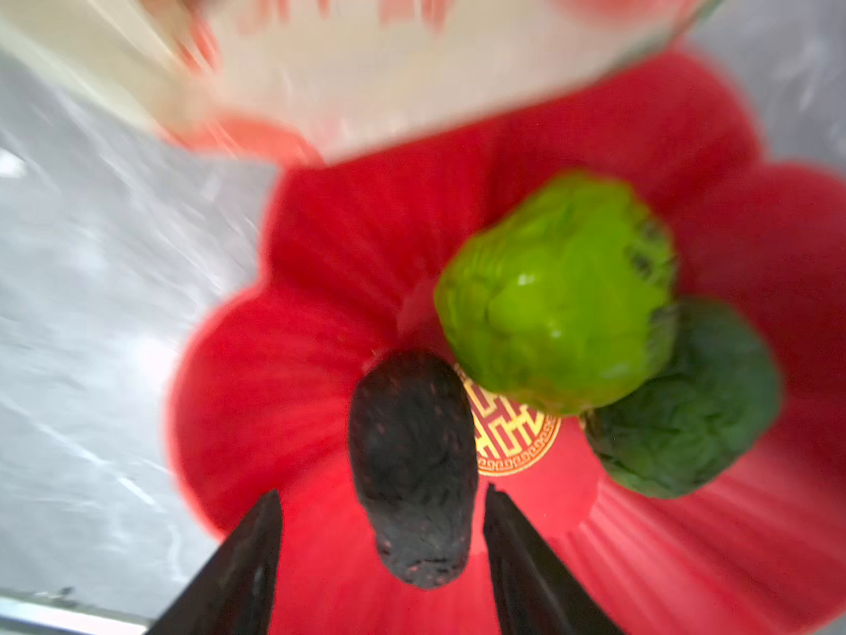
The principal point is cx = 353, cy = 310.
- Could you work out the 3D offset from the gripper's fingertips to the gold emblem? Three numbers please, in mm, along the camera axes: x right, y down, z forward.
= (67, 5, 75)
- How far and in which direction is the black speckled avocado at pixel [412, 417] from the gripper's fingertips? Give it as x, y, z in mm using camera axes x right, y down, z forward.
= (12, -18, 19)
